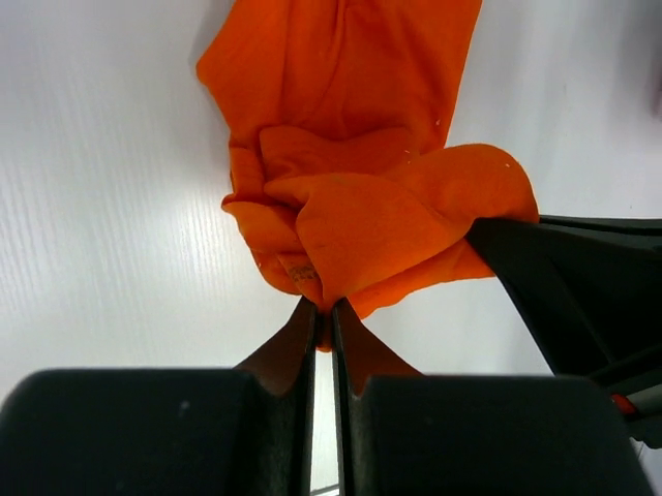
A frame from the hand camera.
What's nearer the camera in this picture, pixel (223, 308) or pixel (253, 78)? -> pixel (253, 78)
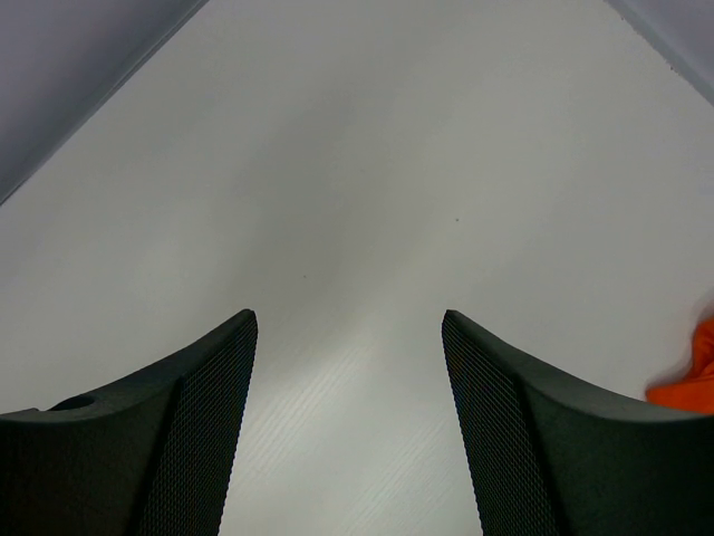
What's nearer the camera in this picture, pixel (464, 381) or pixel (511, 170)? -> pixel (464, 381)
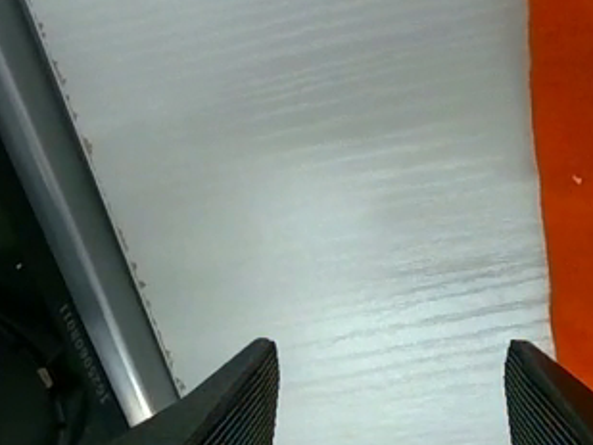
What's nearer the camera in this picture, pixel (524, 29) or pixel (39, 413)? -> pixel (524, 29)
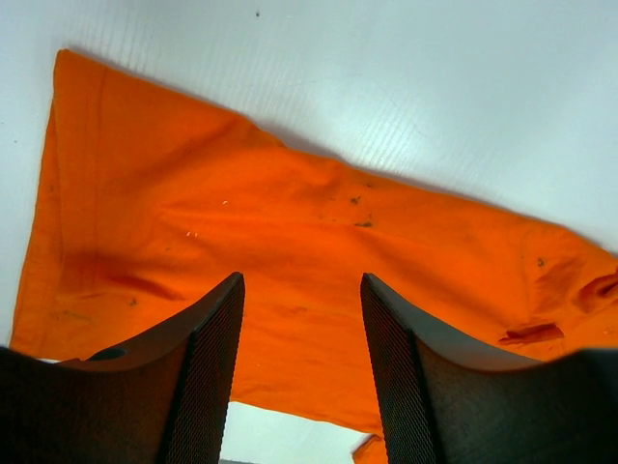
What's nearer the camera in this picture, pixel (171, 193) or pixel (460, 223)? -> pixel (171, 193)
